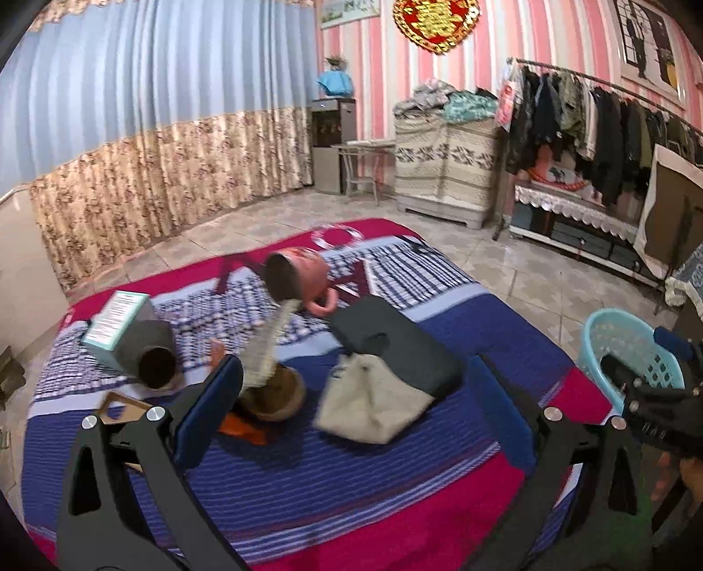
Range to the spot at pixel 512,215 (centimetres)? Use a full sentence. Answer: In this image, the depth of the spot at pixel 512,215 is roughly 174.7 centimetres.
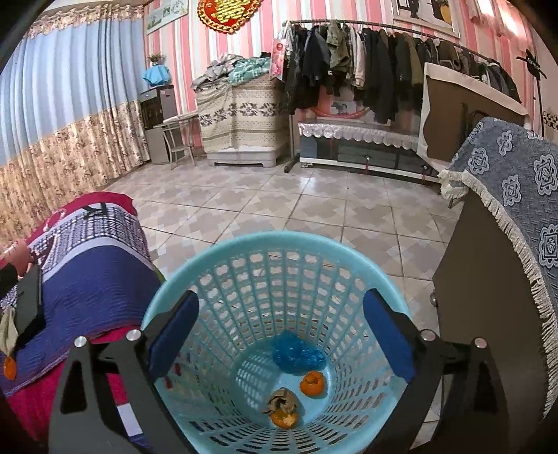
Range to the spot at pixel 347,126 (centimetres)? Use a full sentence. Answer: In this image, the depth of the spot at pixel 347,126 is roughly 156.3 centimetres.
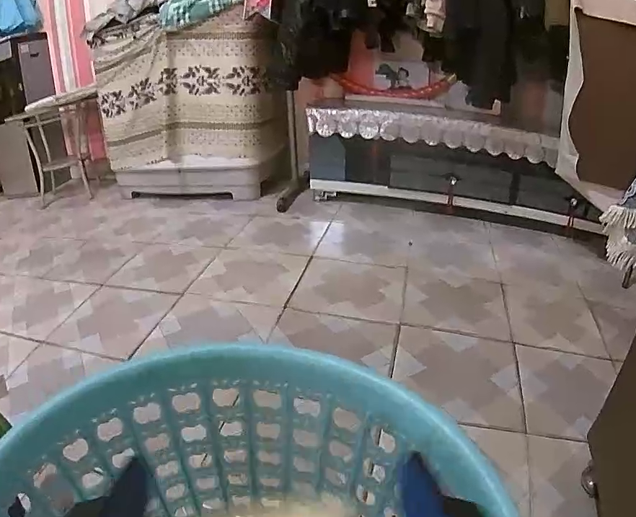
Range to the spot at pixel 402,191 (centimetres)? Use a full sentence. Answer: In this image, the depth of the spot at pixel 402,191 is roughly 180.6 centimetres.
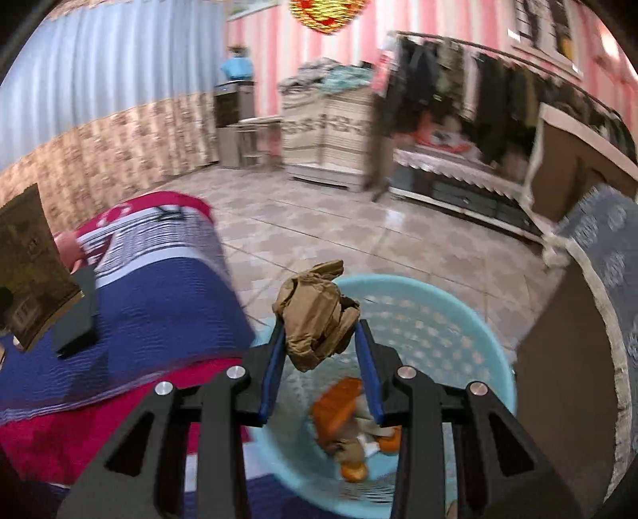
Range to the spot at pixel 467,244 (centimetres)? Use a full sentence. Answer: In this image, the depth of the spot at pixel 467,244 is roughly 132.9 centimetres.
